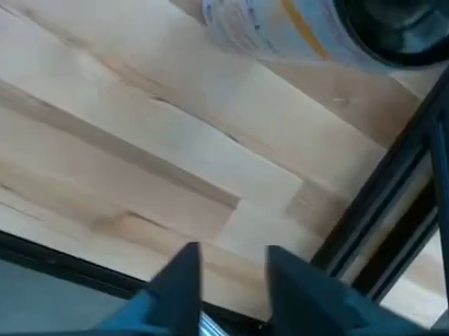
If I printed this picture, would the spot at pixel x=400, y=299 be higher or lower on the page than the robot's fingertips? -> Lower
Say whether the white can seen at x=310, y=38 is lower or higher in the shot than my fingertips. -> Higher
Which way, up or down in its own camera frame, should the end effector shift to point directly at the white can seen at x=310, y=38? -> Up
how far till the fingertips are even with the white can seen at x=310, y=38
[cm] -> 1.8 cm
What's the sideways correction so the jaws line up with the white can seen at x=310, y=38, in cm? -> Right by 1.9 cm
